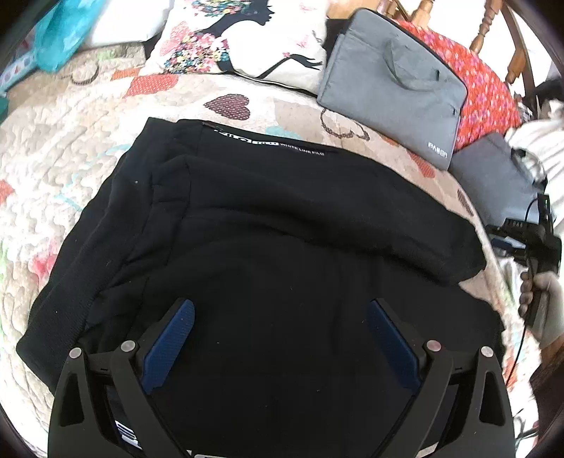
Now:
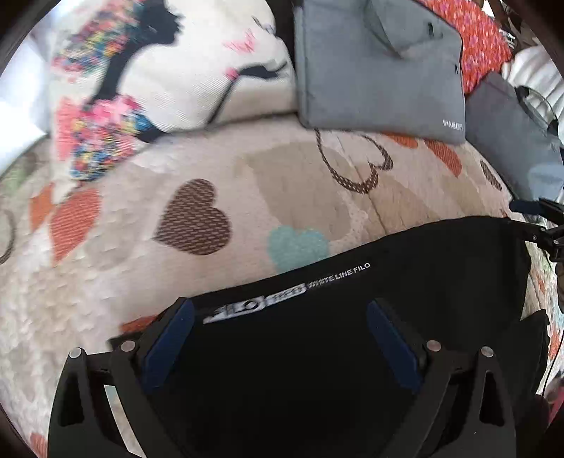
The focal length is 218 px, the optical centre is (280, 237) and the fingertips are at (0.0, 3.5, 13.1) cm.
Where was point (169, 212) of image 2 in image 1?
[217, 99]
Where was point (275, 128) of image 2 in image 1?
[299, 97]
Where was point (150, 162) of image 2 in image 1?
[216, 79]
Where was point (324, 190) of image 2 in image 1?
[312, 126]
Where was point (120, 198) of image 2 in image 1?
[189, 86]
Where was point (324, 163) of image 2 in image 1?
[319, 118]
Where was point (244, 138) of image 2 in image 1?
[278, 92]
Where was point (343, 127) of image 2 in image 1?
[344, 113]
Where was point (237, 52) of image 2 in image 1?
[294, 45]
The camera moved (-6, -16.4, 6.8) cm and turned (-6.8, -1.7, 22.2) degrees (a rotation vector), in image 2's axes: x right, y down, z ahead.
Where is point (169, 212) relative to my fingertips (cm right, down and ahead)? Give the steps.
Match in image 1: (217, 99)
Lens distortion: too large to triangulate
Depth by eye ~ 18.3 cm
Right of the camera ~ -10.4 cm
Down from the camera ~ -2.3 cm
Offset = (right, down, depth) - fingertips = (-10.4, -2.3, 18.3) - (0.0, 3.5, 13.1) = (-10.4, -5.8, 5.2) cm
Between the fingers? no
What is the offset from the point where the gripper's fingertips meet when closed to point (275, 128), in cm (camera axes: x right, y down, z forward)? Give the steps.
Match in image 1: (299, 97)
Lens distortion: too large to triangulate
Depth by eye ~ 25.1 cm
Right of the camera ~ -0.7 cm
Down from the camera ~ -13.7 cm
Offset = (right, down, depth) - fingertips = (-0.7, -13.7, 25.1) - (0.0, 3.5, 13.1) = (-0.7, -17.2, 12.0) cm
Between the fingers? no
